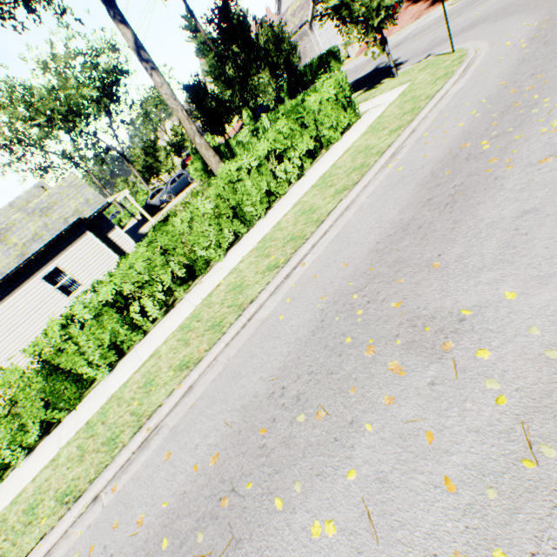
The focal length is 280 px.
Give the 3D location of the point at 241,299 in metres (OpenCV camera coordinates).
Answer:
(-0.79, 0.45, 5.91)

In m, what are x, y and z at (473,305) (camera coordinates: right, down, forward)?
(2.17, 0.29, 3.09)

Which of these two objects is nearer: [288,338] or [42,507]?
[288,338]

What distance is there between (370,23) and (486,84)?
586cm

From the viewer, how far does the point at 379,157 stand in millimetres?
7004

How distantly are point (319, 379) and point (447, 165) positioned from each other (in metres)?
4.67

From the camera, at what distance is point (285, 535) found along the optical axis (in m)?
2.57

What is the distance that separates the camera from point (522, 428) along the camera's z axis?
2.17 m

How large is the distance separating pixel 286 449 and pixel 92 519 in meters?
3.39

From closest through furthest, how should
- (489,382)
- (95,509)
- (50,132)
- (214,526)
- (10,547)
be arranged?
(489,382) < (214,526) < (95,509) < (10,547) < (50,132)

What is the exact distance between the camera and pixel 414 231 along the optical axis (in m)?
4.50

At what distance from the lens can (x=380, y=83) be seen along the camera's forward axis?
12.4 m

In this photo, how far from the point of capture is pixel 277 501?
110 inches

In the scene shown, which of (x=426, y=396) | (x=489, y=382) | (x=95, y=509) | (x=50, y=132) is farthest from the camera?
(x=50, y=132)

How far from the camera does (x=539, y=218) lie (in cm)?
338

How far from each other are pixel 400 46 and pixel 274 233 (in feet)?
56.7

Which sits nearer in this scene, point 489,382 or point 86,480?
point 489,382

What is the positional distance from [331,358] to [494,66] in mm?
8881

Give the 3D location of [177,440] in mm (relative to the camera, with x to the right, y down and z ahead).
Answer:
(-1526, 2463, 4227)

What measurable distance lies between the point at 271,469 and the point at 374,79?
17479 mm

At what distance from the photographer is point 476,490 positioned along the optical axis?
6.84ft

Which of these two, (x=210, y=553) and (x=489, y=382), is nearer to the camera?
(x=489, y=382)

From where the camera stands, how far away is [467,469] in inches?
86.3
